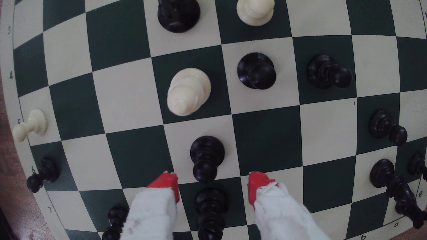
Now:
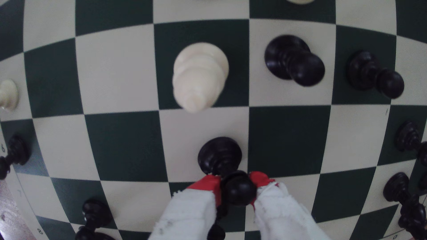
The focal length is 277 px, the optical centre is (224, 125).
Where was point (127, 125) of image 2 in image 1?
[140, 139]
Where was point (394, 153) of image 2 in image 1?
[371, 141]
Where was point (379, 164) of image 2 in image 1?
[358, 153]
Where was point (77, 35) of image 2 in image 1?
[93, 70]
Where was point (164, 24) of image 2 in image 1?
[159, 56]
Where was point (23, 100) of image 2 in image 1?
[51, 125]
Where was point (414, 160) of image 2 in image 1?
[395, 146]
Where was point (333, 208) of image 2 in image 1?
[323, 197]
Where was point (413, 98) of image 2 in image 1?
[379, 88]
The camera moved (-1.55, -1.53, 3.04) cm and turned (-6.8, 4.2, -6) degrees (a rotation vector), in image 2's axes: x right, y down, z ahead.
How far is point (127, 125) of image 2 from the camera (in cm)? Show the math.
Same point in image 1: (140, 139)
Lens distortion: too large to triangulate
Estimated depth ≈ 11.4 cm
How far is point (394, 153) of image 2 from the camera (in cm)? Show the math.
Same point in image 1: (371, 141)
Lens distortion: too large to triangulate
Estimated depth ≈ 12.8 cm
